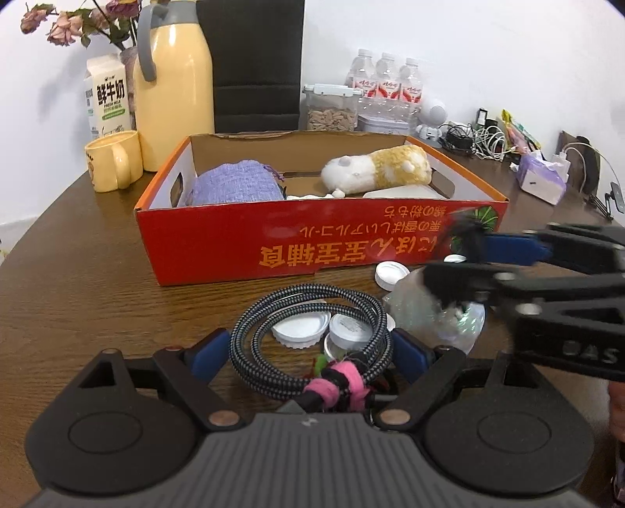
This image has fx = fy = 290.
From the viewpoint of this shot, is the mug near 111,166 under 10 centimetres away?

No.

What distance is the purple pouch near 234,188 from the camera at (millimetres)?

I'd estimate 271 millimetres.

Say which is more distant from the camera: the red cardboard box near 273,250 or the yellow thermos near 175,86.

The yellow thermos sits farther back.

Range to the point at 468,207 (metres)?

About 0.228 metres from the camera.

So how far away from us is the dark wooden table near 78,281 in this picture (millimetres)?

215 millimetres or so.

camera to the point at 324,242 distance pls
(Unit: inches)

Around 8.7 inches.

